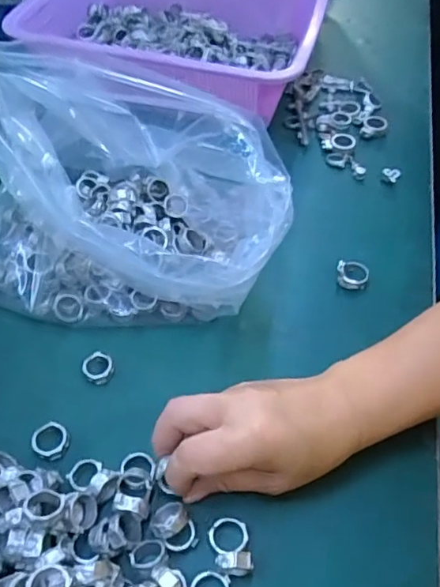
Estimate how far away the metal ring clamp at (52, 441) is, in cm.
35.5
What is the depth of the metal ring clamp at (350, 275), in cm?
45.5
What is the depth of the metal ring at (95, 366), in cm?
39.4
